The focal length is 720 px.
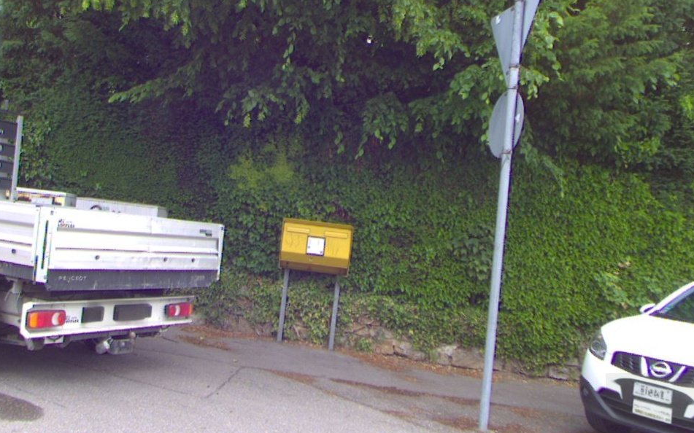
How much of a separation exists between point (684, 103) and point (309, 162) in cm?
450

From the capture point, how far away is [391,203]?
9059mm

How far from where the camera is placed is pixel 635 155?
9336 mm

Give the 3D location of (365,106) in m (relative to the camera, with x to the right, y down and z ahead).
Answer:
(0.19, -1.27, 8.73)

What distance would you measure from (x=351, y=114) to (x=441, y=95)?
3.60 feet

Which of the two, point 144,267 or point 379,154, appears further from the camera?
point 379,154

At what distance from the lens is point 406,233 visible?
9.09 m

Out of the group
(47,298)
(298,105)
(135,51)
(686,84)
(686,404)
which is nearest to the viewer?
(47,298)

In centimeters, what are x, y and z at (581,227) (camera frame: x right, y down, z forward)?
(283, 14, 935)

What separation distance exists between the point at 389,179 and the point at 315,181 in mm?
906

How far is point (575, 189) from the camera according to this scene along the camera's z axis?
9327 millimetres

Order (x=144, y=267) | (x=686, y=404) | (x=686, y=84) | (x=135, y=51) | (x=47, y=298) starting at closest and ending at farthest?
(x=47, y=298) → (x=144, y=267) → (x=686, y=404) → (x=135, y=51) → (x=686, y=84)

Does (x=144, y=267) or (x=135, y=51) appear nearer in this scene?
(x=144, y=267)

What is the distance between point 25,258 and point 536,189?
21.2ft

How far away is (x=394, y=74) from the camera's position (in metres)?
8.25

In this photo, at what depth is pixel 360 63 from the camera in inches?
328

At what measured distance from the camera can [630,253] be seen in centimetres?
965

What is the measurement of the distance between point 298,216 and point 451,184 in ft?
6.34

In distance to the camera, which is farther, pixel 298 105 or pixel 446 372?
pixel 446 372

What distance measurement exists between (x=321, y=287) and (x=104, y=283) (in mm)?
4245

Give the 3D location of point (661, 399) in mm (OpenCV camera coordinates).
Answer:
(2428, 1384, 6049)

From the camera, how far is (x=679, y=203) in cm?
991

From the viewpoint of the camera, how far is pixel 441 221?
358 inches
